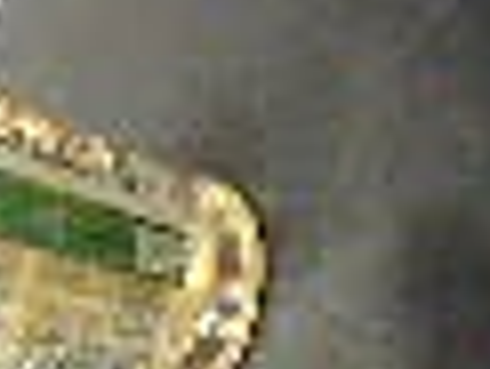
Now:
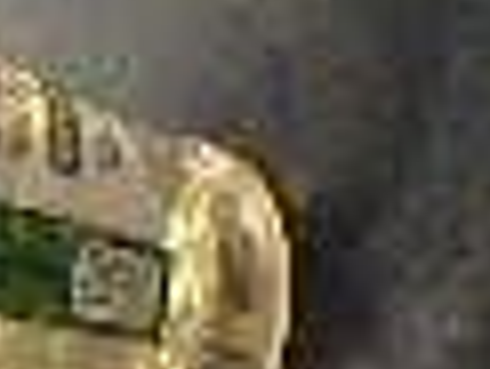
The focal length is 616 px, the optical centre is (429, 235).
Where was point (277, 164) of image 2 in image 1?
[258, 197]
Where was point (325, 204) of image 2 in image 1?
[283, 214]
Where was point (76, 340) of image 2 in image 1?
[137, 285]
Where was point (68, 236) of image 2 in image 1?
[132, 226]
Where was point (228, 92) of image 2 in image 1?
[220, 150]
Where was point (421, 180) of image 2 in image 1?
[338, 191]
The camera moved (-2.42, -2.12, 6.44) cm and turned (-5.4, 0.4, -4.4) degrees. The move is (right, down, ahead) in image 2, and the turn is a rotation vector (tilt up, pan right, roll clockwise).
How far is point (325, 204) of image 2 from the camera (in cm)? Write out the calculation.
Same point in image 1: (283, 214)
Lens distortion: small
Without the rotation = (283, 214) rotated by (5.4, -0.4, 4.4) degrees = (281, 144)
Shift in y = 144 - 204 = -60 px
Pixels from centre = 144 - 235 = -91 px
Depth = (focal length · move down - pixels from centre · move ahead) / shift = (616 · (-2.12) - (-91) · 6.44) / (-60) = (-1305.92 - (-586.04)) / (-60) = -719.88 / (-60) = 12.0 cm
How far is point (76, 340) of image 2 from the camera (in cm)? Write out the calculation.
Same point in image 1: (137, 285)
Lens distortion: too large to triangulate
Depth ≈ 7.7 cm
